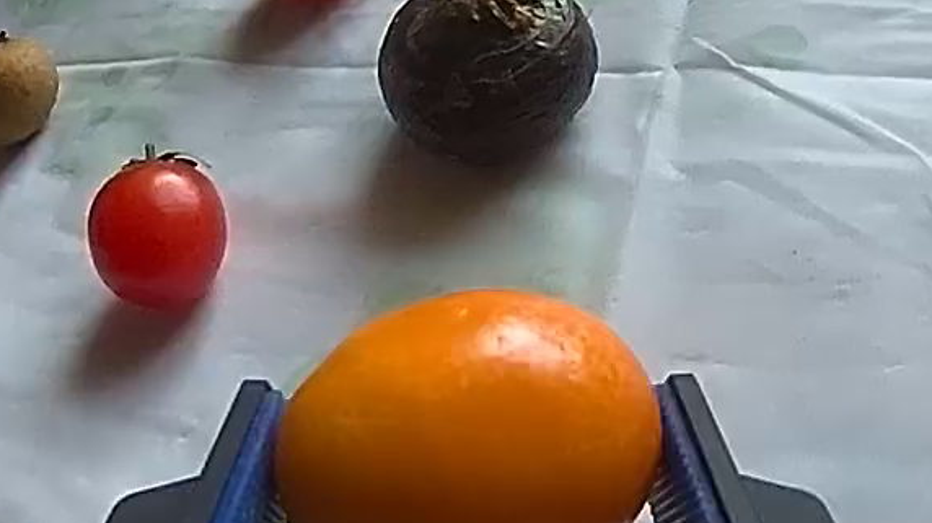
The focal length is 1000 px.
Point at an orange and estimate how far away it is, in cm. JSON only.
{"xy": [473, 443], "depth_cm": 9.8}
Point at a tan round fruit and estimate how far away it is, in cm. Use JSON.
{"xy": [2, 83], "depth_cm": 22.2}
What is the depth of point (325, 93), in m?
0.212
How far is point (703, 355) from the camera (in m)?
0.145
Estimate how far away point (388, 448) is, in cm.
9.8
